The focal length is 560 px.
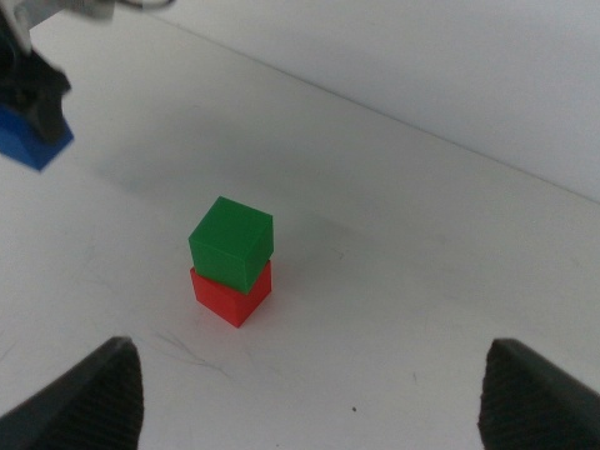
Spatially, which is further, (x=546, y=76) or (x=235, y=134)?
(x=235, y=134)

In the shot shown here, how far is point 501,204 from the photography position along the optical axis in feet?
2.016

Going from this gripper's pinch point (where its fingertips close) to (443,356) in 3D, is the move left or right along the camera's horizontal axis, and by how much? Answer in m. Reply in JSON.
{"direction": "right", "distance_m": 0.121}

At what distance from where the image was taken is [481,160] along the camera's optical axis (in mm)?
655

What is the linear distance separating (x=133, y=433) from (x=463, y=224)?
0.526 m

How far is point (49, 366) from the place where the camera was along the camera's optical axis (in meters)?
0.469

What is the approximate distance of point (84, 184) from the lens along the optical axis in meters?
0.597

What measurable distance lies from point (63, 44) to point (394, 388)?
0.617 m

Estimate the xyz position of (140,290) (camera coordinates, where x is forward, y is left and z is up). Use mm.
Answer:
(519, 148, -61)

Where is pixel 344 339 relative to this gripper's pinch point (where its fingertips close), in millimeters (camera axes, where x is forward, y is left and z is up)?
(381, -37, -68)

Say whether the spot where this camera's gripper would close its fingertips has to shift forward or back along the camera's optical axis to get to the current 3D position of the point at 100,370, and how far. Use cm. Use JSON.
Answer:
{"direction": "back", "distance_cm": 2.3}

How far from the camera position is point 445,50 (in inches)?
23.58

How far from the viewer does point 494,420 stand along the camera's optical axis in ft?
0.376

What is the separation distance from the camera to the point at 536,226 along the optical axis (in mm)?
597

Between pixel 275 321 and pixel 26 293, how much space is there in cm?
23.1

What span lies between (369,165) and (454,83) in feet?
0.409

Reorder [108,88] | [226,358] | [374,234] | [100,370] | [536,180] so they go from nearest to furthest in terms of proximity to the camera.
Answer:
[100,370] → [226,358] → [374,234] → [536,180] → [108,88]

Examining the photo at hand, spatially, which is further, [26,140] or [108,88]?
[108,88]

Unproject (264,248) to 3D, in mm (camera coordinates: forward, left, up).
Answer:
(453, 29, -19)

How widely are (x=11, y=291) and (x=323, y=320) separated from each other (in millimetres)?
287

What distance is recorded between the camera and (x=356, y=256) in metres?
0.559

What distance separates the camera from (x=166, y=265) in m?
0.539

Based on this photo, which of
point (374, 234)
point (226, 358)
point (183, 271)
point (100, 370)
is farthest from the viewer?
point (374, 234)

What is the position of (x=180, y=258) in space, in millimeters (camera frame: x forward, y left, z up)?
(545, 116, -32)

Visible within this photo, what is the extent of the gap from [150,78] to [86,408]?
2.248 feet

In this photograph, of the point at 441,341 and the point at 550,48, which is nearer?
the point at 441,341

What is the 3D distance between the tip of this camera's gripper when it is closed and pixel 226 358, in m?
0.379
